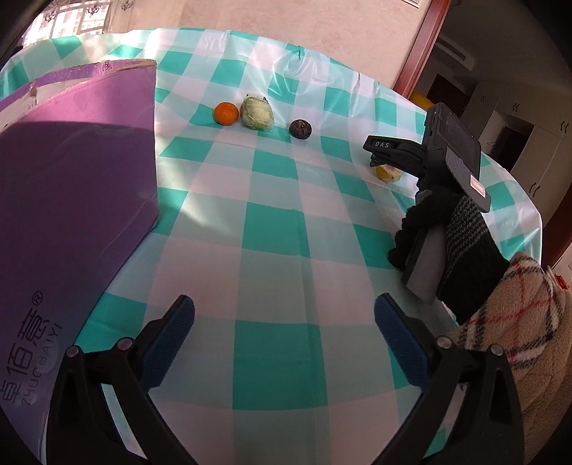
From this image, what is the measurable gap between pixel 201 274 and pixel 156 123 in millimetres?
253

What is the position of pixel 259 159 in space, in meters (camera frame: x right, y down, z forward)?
(-0.033, -0.095, 0.265)

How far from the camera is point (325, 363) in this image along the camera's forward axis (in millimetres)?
121

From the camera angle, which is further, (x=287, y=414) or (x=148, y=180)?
(x=148, y=180)

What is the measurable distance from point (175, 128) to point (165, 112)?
3.2 cm

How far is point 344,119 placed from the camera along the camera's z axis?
0.379 metres

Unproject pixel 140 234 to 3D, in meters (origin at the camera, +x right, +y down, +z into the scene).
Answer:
(-0.103, -0.001, 0.133)

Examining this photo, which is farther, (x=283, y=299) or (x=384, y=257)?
(x=384, y=257)

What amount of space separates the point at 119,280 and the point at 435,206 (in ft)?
0.808

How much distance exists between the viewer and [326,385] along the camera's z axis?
0.364ft

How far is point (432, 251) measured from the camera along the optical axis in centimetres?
15.2

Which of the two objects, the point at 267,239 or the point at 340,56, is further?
the point at 340,56

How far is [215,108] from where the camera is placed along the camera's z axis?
298 mm

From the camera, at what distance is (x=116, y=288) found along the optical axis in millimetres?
109

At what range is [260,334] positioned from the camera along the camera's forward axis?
124 millimetres

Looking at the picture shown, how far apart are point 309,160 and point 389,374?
27.9cm

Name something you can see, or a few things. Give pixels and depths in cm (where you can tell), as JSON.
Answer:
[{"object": "dark round fruit", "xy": [300, 128], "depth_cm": 34.4}, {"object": "plastic-wrapped pale green fruit", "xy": [256, 113], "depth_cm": 30.6}, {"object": "large purple box", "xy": [72, 200]}, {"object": "table", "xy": [279, 229], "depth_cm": 19.1}]

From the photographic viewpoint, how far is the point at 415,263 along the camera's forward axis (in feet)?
0.539
